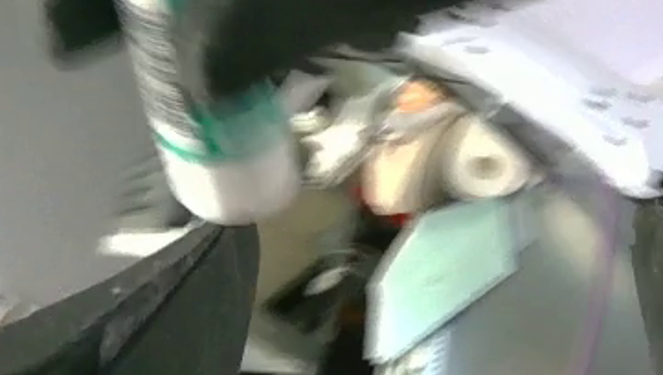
Q1. Need depth of the spot at pixel (21,122) from the camera.
A1. 2.33 m

Q2. If I'm looking through this camera, how far away is the spot at pixel (392,293)?
A2. 1.07 m

Q3. Checking: how far is the spot at pixel (384,94) from the spot at pixel (335,98)?
A3. 0.19 m

Q4. Is the distance from the camera to the spot at pixel (471,340) smaller than the distance from the camera to the spot at pixel (21,197)?
A4. Yes

Q5. Would you say the spot at pixel (384,94) lies more than 3 m from where the camera is?
A5. No

Q6. is the spot at pixel (377,335) behind the spot at pixel (335,98) depth-wise
A6. No

Q7. The spot at pixel (392,293) and the spot at pixel (21,197): distance?
A7. 1.54 m

